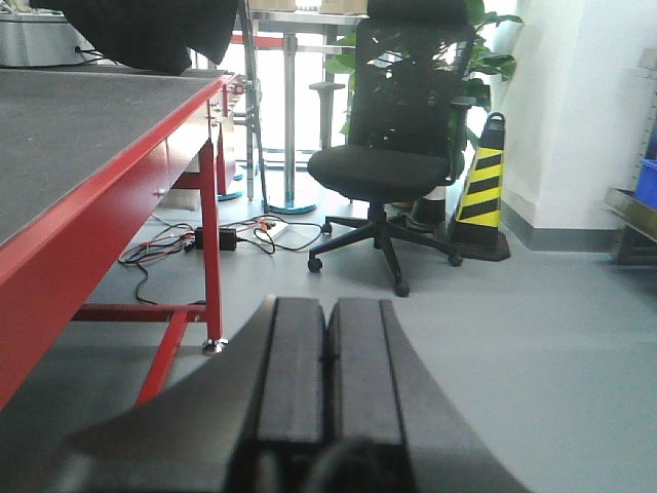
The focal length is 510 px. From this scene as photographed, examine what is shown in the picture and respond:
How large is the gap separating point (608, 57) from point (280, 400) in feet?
7.57

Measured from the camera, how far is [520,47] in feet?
7.83

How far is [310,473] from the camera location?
0.07 meters

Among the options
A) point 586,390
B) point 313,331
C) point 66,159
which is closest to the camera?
point 313,331

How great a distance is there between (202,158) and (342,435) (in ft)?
4.18

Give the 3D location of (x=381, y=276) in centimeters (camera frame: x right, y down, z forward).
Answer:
(25.0, 21.6, 200.2)

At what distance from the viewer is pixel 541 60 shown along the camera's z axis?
220.8cm

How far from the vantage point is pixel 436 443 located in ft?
0.23

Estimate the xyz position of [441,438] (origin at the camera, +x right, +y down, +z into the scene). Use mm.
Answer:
(18, 31, 72)

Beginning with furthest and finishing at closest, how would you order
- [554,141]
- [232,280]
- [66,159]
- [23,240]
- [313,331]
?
[554,141], [232,280], [66,159], [23,240], [313,331]

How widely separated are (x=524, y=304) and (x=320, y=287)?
29.11 inches

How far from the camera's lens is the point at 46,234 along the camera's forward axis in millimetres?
449

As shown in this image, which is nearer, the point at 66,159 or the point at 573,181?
the point at 66,159

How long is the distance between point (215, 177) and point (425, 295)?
37.28 inches

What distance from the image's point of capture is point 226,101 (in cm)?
128.7

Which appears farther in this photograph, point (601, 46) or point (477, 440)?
point (601, 46)

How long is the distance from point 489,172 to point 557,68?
1.620 ft

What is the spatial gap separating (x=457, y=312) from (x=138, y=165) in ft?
4.42

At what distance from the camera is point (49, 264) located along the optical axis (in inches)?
18.05

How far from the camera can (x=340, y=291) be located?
189.7cm

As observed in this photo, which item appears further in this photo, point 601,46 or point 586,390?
point 601,46

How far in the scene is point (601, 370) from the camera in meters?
1.50

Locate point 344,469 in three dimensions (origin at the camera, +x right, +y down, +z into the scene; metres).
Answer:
(0.004, 0.034, 0.070)
